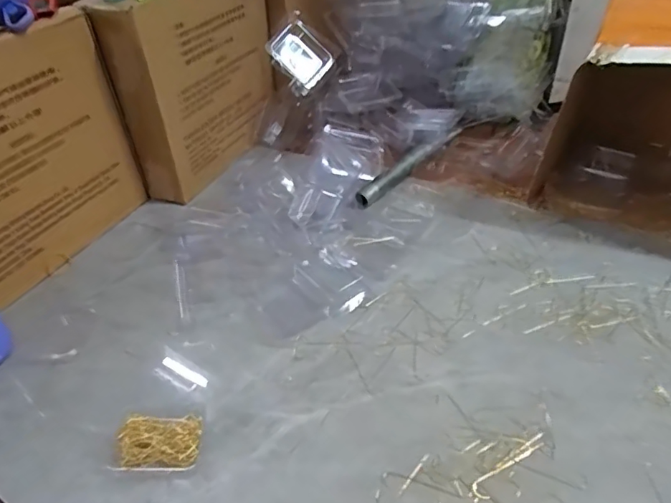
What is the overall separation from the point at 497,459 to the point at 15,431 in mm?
422

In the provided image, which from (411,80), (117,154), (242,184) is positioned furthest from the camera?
(411,80)

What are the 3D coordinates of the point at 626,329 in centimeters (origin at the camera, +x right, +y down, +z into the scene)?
(27.1, 7.4, 50.9)

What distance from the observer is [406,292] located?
556mm

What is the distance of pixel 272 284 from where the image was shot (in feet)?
1.86

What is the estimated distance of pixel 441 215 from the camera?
2.187 feet

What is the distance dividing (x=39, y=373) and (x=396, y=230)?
436mm

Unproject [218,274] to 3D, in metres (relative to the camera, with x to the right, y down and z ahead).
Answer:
(-0.140, 0.028, 0.572)

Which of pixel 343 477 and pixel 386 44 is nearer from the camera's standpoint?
pixel 343 477

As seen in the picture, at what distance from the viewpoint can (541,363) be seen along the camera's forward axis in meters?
0.48

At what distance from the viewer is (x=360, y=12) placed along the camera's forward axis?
2.530 feet

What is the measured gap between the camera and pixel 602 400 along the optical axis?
1.474 ft

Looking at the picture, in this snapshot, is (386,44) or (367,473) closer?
(367,473)

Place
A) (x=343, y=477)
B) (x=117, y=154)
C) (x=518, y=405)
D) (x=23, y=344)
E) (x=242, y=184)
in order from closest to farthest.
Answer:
(x=343, y=477)
(x=518, y=405)
(x=23, y=344)
(x=117, y=154)
(x=242, y=184)

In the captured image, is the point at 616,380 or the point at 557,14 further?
the point at 557,14

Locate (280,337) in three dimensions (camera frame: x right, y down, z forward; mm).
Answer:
(-59, 90, 510)

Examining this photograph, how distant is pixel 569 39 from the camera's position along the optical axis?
2.726 feet

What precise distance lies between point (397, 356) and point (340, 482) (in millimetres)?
137

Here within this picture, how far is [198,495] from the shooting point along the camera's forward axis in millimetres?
381

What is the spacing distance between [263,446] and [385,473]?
0.10 meters

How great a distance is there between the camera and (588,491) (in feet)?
1.27

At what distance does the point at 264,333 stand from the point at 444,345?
180 millimetres

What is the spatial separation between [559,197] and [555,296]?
17.8 cm
